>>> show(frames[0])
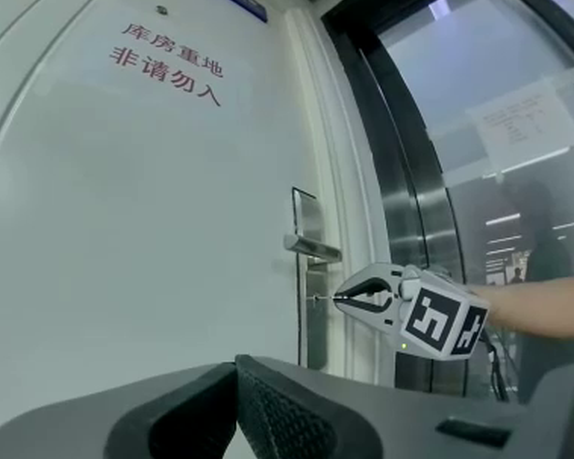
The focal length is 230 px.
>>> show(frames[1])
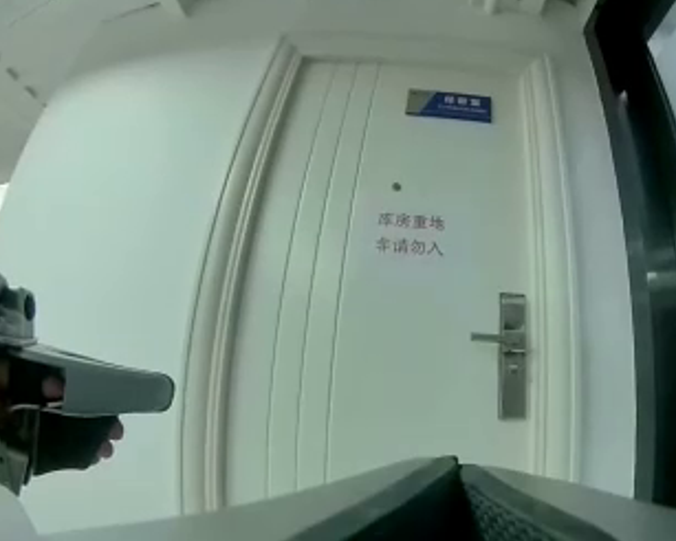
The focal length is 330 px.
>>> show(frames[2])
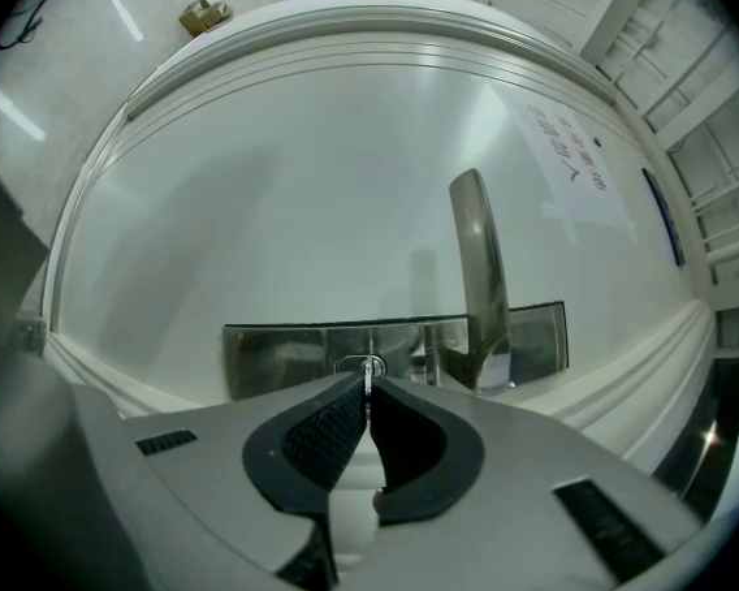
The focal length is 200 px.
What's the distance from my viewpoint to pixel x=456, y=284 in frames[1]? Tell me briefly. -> Approximately 832 mm.
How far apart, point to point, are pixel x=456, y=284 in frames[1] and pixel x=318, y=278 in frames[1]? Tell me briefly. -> Approximately 369 mm.
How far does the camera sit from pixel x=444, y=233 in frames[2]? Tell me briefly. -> 165 mm.
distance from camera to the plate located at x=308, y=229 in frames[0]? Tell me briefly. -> I'd estimate 419 mm.
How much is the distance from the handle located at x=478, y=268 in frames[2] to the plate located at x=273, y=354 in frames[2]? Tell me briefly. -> Roughly 161 mm in a straight line.
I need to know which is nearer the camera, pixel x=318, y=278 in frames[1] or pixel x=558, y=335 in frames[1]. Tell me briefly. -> Going with pixel x=558, y=335 in frames[1].
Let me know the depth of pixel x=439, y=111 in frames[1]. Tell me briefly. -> 1011 mm.
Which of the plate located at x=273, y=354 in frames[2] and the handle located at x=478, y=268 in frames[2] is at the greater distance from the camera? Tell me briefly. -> The plate lies farther out.
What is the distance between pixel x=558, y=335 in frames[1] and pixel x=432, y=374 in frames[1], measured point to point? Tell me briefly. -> The distance is about 339 mm.
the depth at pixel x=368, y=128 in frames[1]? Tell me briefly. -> Approximately 1041 mm.
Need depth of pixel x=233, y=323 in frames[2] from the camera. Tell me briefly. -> It's roughly 157 mm from the lens.
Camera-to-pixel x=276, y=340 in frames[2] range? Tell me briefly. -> Its depth is about 153 mm.
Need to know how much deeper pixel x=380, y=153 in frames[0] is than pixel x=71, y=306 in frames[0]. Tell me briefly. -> 619 mm behind.
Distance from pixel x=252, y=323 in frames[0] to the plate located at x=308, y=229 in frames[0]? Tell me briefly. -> About 202 mm apart.
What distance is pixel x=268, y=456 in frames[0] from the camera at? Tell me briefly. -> About 69 mm.
